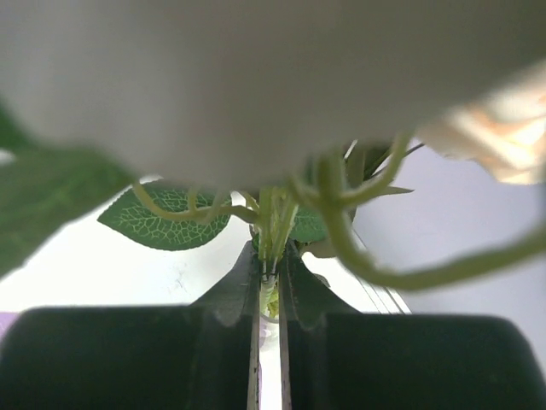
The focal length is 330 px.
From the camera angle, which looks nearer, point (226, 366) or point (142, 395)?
point (142, 395)

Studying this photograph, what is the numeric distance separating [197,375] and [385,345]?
0.019 m

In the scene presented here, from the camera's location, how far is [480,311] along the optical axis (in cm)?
34.8

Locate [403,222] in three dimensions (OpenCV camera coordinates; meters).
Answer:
(0.149, 0.015, 0.381)

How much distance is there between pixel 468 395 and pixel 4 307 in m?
0.490

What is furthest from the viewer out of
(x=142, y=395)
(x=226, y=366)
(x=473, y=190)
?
(x=473, y=190)

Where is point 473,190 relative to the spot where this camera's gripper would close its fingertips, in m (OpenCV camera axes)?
(0.177, -0.034, 0.141)

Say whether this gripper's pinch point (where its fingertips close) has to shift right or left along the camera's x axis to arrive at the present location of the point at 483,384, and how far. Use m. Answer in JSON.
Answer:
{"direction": "right", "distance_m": 0.020}

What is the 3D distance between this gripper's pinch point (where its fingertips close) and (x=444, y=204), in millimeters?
238

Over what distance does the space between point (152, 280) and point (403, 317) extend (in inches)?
16.14

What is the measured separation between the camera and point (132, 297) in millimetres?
393

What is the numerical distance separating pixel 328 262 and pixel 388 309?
0.095m

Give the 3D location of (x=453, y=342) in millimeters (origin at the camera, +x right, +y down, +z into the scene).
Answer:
(17, 13, 32)

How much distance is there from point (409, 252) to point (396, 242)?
20 mm

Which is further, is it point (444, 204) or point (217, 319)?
point (444, 204)

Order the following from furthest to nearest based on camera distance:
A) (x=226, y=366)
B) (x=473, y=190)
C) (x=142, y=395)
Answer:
(x=473, y=190) → (x=226, y=366) → (x=142, y=395)

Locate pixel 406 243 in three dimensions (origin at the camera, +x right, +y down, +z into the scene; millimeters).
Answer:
(156, 39, 391)

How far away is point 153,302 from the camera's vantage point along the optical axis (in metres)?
0.393

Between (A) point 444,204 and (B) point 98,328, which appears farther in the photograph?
(A) point 444,204

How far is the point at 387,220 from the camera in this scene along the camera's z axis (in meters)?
0.407

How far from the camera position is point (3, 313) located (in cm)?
37.7

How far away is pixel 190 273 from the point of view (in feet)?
1.344

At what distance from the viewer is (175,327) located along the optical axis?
33 millimetres

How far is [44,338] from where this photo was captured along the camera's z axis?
3.2 centimetres

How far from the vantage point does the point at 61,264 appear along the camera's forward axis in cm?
40.4

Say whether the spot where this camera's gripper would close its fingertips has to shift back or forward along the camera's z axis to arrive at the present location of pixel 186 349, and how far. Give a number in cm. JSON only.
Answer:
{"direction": "back", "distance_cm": 11.8}

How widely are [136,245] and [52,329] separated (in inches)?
16.48
